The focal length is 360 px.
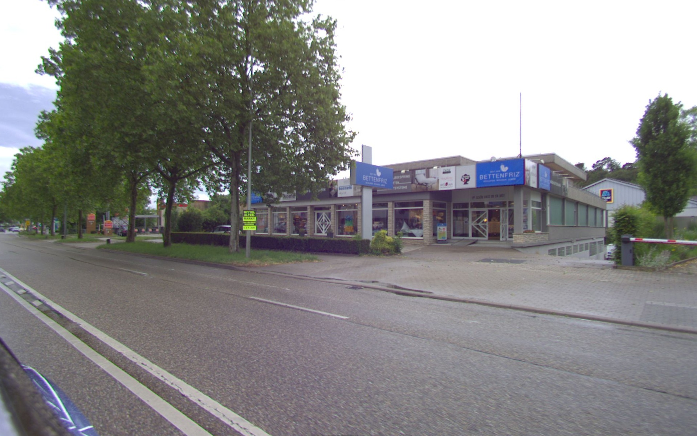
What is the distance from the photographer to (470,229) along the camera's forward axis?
26.5 meters

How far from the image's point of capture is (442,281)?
10878mm

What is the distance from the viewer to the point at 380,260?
1693cm

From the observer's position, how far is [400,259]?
16953mm

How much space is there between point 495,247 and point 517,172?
4724mm

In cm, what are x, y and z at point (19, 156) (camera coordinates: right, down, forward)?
(-3304, -595, 3694)

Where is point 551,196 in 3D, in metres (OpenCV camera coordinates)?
(15.55, -1.51, 26.99)

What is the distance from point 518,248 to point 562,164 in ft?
70.3

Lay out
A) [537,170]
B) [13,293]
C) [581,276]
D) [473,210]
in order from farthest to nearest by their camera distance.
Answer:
[473,210]
[537,170]
[581,276]
[13,293]

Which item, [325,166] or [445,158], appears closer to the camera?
[325,166]

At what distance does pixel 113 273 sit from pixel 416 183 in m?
18.8

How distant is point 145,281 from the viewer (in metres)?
10.8

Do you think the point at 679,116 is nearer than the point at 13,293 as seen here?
No

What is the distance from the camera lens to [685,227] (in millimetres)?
21917

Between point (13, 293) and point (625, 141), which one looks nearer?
point (13, 293)

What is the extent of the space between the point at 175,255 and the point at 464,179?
17.6 meters

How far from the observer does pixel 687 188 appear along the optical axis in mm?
14405

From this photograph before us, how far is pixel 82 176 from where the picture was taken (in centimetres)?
1894

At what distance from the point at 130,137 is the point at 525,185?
1992 centimetres

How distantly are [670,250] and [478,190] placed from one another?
13.2 metres

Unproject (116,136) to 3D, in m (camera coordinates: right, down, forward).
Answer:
(-9.81, -3.37, 15.65)

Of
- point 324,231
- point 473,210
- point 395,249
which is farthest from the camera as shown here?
point 324,231

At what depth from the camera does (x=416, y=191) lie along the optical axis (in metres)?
25.4
